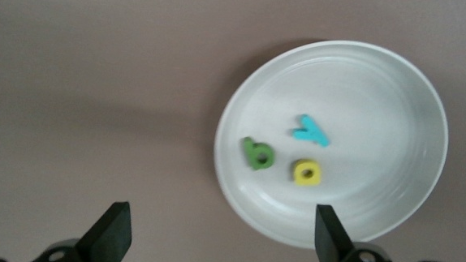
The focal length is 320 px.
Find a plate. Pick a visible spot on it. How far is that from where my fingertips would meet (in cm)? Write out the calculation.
Where the fingertips would meet: pixel (225, 211), depth ≈ 16.4 cm
Plate: pixel (378, 111), depth ≈ 27.8 cm
Forward = object depth − fingertip depth = 27.8 − 16.4 = 11.4 cm
Right of the fingertips ≈ 12.8 cm
Down from the fingertips ≈ -4.7 cm
Total distance = √(forward² + right² + down²) = √(11.4² + 12.8² + (-4.7)²) = 17.8 cm
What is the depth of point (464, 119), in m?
0.28
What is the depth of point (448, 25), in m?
0.26
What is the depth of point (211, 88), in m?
0.28
